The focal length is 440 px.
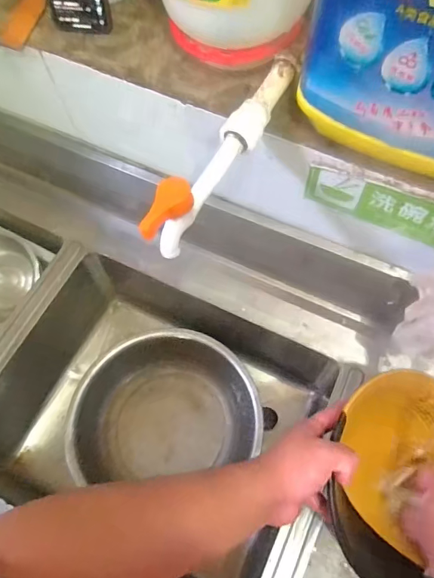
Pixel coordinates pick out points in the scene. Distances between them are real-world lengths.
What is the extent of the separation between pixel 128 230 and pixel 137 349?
237mm

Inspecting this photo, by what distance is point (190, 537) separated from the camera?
0.377 metres

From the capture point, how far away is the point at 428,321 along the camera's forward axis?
0.490m

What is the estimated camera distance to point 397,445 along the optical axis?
1.757 feet

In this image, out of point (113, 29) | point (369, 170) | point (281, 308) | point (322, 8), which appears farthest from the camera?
point (281, 308)

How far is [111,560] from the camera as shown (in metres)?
0.348

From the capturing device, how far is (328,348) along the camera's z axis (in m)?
0.705

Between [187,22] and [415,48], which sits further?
[187,22]

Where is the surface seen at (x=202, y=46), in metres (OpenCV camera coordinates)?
(-0.018, -0.286, 0.507)

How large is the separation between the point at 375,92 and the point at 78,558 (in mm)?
454

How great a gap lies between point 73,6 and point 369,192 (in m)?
0.443

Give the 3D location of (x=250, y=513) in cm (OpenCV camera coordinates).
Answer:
(2.9, 19.7, 39.1)

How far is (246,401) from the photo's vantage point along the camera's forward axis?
840 mm

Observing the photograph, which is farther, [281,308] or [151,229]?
[281,308]

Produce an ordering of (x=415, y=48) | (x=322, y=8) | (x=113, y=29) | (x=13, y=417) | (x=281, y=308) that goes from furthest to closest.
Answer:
(x=13, y=417) → (x=281, y=308) → (x=113, y=29) → (x=322, y=8) → (x=415, y=48)

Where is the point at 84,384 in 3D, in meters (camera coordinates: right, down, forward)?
(-0.249, 0.178, 0.829)

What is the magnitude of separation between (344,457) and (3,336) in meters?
0.591

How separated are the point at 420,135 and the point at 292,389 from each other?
61.9cm

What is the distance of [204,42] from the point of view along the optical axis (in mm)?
499

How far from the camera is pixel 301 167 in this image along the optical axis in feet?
1.743

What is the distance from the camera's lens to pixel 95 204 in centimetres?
84.7

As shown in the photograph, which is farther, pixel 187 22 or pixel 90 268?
pixel 90 268

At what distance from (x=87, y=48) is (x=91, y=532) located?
56.3 centimetres
